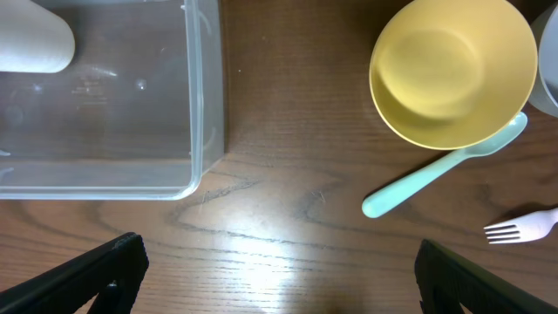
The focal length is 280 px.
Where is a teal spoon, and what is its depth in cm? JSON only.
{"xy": [435, 170], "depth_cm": 26.2}
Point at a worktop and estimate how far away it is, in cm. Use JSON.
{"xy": [287, 235], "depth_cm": 29.3}
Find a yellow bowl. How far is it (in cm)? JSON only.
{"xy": [454, 70], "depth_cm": 25.0}
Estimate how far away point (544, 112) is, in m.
0.245
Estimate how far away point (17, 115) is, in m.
0.310
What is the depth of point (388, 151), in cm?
26.9
